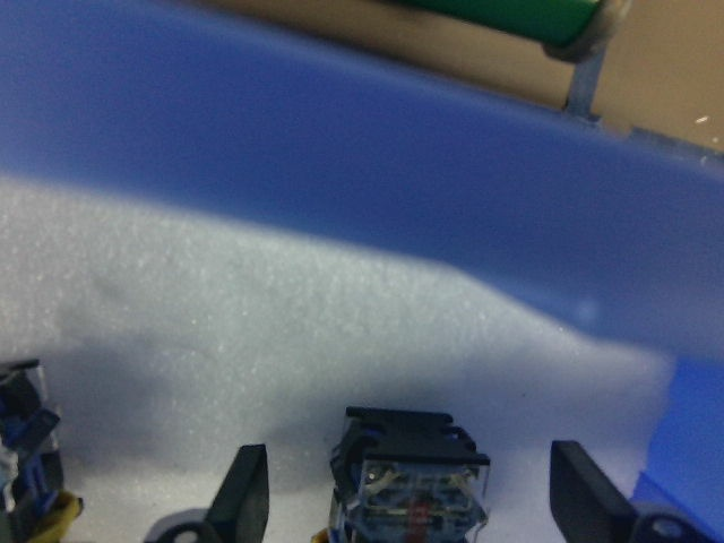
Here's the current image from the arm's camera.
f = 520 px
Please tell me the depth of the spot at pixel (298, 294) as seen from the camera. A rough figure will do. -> 16 centimeters
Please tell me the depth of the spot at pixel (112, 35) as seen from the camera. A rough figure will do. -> 14 centimeters
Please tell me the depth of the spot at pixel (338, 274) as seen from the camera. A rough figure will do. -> 16 centimeters
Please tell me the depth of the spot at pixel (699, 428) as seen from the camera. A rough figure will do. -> 17 centimeters
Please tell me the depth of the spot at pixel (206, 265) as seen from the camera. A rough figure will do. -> 15 centimeters
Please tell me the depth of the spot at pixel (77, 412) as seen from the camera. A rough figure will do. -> 15 centimeters
